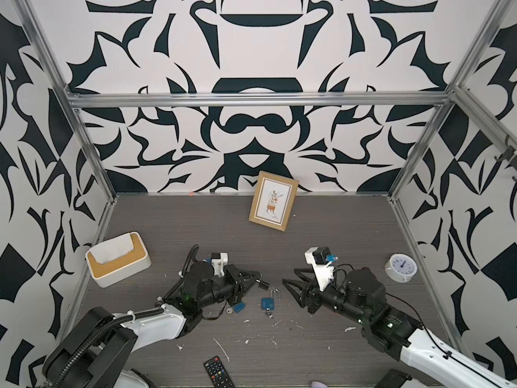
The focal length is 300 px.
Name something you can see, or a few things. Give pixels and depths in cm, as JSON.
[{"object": "small blue padlock", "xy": [267, 303], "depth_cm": 92.9}, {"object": "wooden picture frame", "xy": [274, 197], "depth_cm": 109.0}, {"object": "white alarm clock", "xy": [400, 267], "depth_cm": 100.0}, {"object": "white tissue box", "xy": [115, 260], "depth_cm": 97.1}]
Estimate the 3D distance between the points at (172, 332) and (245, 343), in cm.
31.3
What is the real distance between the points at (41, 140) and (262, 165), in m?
0.734
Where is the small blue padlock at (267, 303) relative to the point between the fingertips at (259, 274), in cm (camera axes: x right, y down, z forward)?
3.2, 10.6, 10.1
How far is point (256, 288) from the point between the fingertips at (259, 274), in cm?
15.2
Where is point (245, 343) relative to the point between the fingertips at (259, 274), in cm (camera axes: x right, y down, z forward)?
-3.6, 20.4, 3.7
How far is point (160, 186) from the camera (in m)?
1.259
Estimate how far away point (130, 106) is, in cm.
98.9
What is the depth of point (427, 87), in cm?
94.6
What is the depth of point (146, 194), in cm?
128.1
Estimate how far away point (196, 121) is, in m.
1.029
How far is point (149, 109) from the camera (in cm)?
99.8
